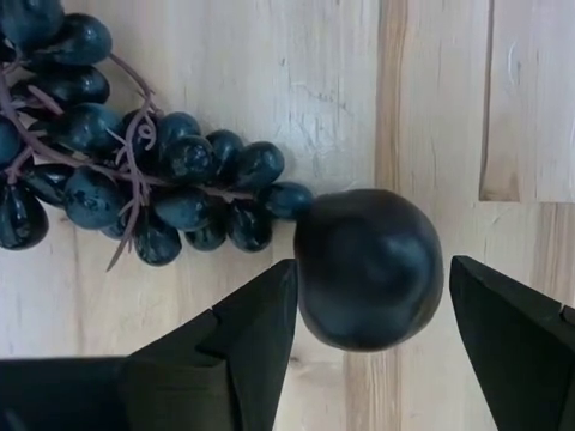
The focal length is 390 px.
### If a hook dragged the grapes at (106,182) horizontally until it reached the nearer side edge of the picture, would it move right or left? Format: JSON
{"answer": "left"}

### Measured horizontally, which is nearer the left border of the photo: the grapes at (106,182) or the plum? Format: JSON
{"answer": "the grapes"}

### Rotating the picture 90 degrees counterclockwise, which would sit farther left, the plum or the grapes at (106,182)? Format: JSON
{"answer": "the grapes"}

